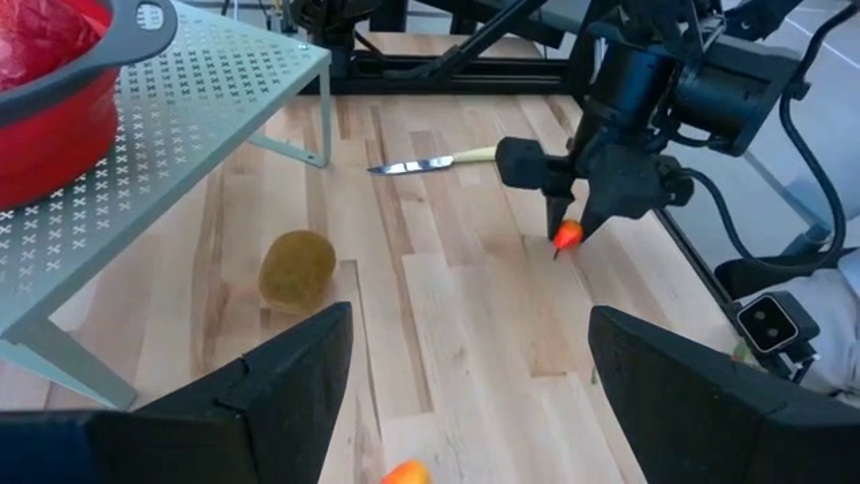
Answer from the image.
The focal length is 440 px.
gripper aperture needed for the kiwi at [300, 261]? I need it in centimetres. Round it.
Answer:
6cm
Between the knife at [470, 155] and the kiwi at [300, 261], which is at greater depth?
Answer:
the knife
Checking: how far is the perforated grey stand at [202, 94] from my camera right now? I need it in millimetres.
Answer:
327mm
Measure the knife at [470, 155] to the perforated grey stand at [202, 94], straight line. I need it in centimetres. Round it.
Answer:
30cm
